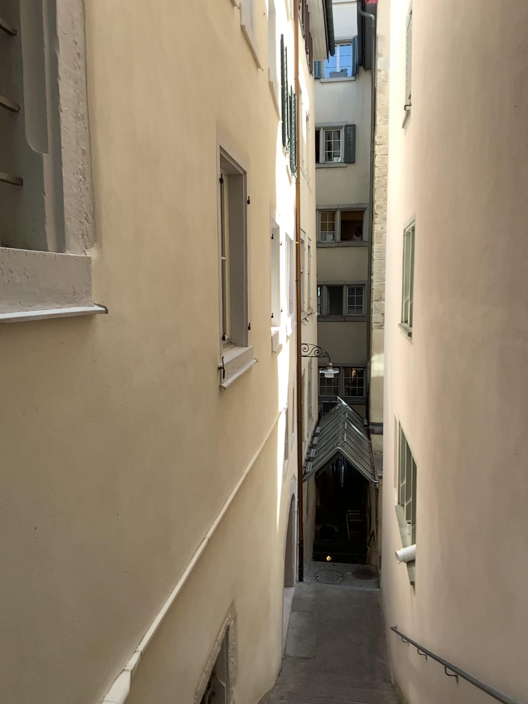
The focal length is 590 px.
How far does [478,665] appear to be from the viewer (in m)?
3.14

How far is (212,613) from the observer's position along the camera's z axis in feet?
13.3

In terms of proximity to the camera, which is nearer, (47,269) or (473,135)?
(47,269)

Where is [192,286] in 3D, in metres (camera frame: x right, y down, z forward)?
(-0.43, -0.37, 3.44)

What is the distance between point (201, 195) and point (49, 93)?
72.2 inches

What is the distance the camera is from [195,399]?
11.7 ft

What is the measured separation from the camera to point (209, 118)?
3.81 meters

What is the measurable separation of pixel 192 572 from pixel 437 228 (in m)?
2.99

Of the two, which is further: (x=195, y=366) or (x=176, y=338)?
(x=195, y=366)

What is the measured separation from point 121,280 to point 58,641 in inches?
51.4

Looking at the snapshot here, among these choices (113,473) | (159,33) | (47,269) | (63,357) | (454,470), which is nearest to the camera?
(47,269)

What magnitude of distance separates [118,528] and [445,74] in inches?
145

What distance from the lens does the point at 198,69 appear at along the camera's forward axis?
137 inches

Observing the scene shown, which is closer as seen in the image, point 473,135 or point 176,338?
point 176,338

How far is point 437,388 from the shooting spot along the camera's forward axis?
4.41 metres

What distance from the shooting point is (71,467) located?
197cm

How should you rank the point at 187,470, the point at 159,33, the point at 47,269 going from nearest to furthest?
the point at 47,269 → the point at 159,33 → the point at 187,470

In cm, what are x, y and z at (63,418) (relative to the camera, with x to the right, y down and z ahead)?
(-65, 22, 190)

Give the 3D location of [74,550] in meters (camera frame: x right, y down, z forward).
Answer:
(-0.65, 0.68, 2.00)

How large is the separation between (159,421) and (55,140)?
1.43m

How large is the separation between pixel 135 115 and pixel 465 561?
300cm

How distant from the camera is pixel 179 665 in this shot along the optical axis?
10.8ft

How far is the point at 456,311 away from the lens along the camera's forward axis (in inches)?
149
